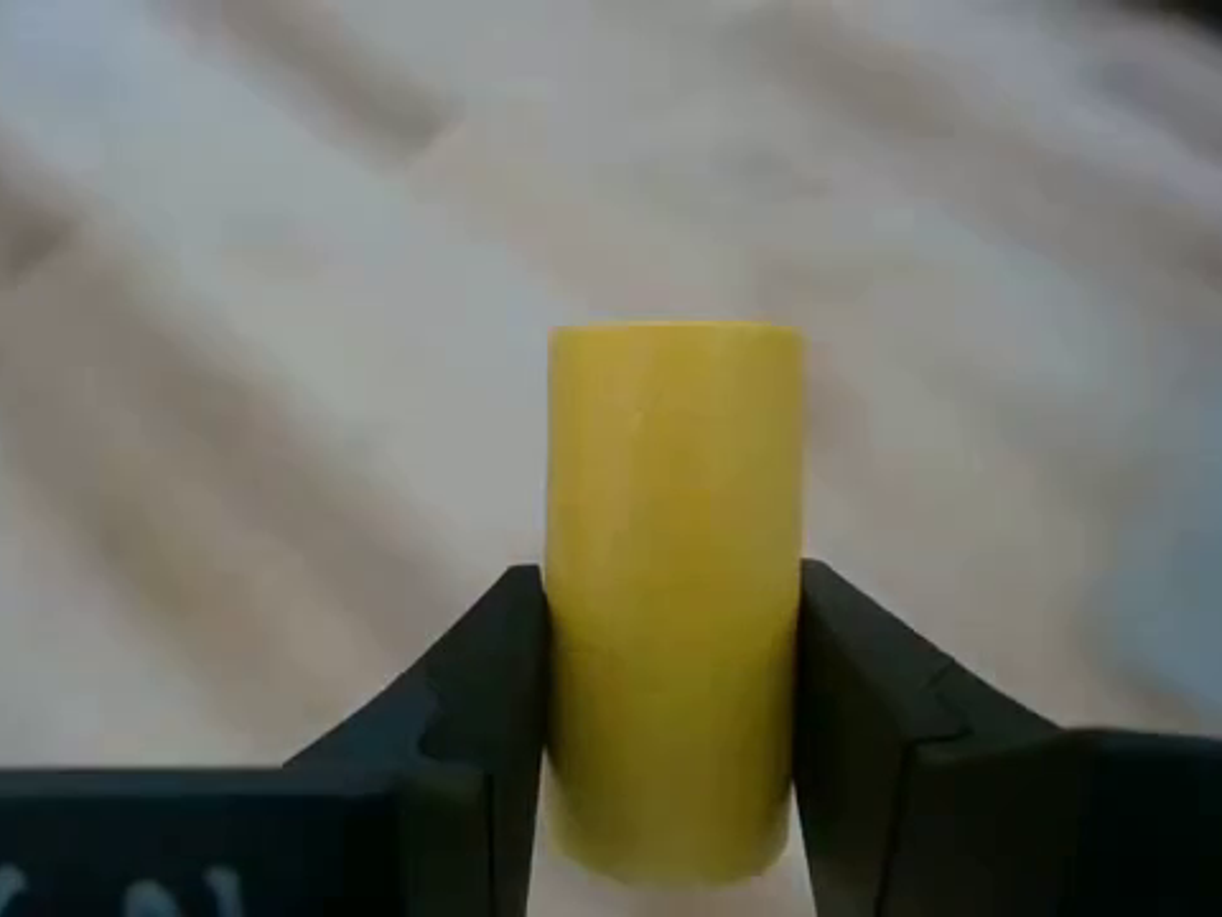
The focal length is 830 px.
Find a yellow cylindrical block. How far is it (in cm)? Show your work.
Location: (675, 416)
Edges: (550, 601), (794, 604)
Size in the image = √((794 - 550)² + (604 - 601)²) = 244 px
Physical size ≈ 2.7 cm
Distance = focal length · physical size / size in the image = 830 · 2.7 / 244 = 9.2 cm
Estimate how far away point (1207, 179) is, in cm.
27.8
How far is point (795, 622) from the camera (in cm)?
9.2
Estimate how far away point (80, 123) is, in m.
0.34
